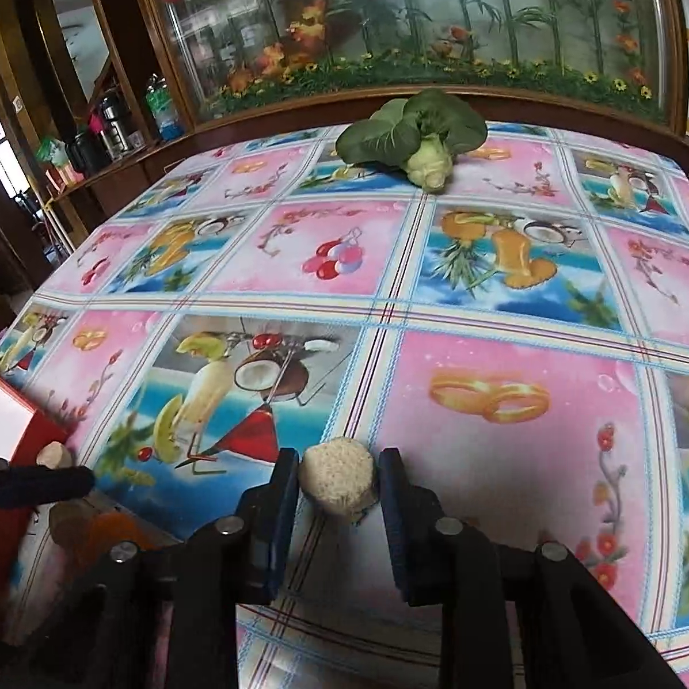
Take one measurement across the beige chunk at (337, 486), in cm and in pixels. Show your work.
Actual span ≈ 2.7 cm
Edges: (333, 439), (340, 515)
Span in the image = sqrt((340 - 333)^2 + (515 - 439)^2) = 76 px
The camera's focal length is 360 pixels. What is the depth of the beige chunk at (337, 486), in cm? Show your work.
Depth = focal length * actual span / span in the image = 360 * 2.7 / 76 = 12.8 cm
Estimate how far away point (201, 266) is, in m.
0.26
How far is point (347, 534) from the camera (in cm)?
12.0
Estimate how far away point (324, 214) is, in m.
0.27
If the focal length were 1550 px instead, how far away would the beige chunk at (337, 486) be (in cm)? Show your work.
Depth = focal length * actual span / span in the image = 1550 * 2.7 / 76 = 55.1 cm
